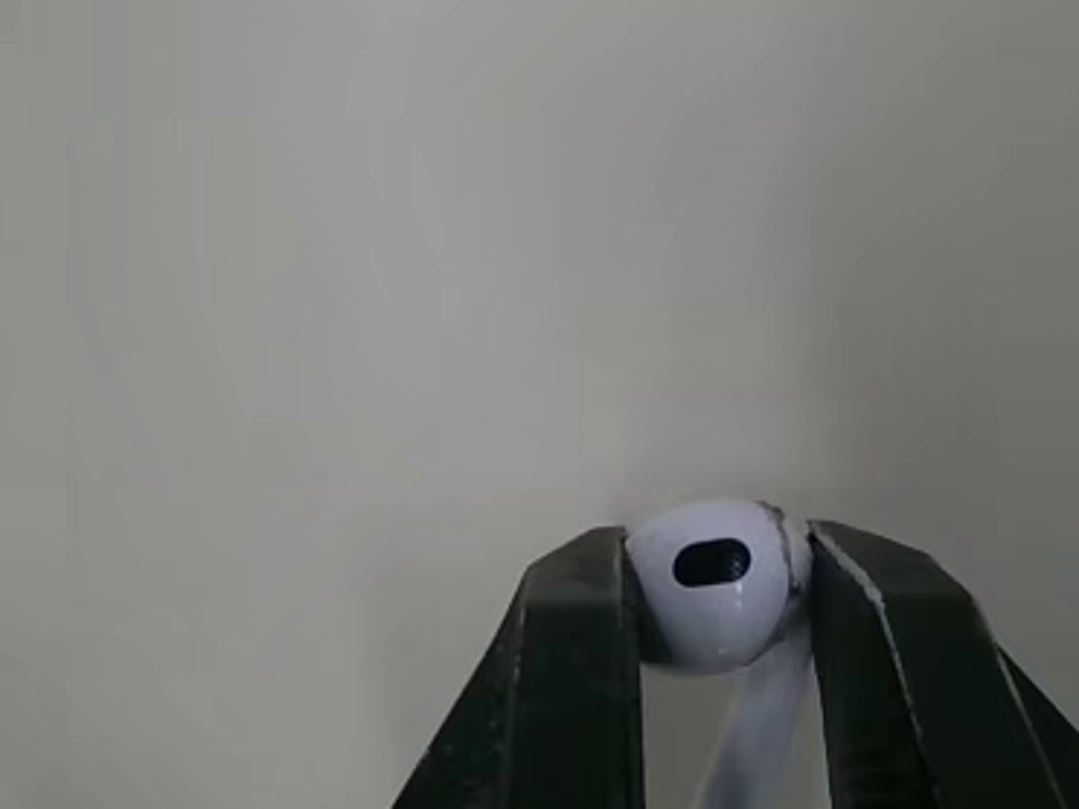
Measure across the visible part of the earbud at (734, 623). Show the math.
Real span ≈ 2.6 cm
Opposite edges: (709, 501), (770, 797)
Apparent span = sqrt((770 - 709)^2 + (797 - 501)^2) = 302 px
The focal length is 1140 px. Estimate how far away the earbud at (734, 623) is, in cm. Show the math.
Distance = focal length * real span / apparent span = 1140 * 2.6 / 302 = 9.8 cm
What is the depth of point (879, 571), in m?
0.085
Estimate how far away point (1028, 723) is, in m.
0.069
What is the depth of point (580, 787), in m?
0.065
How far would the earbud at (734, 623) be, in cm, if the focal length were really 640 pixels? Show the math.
Distance = focal length * real span / apparent span = 640 * 2.6 / 302 = 5.5 cm
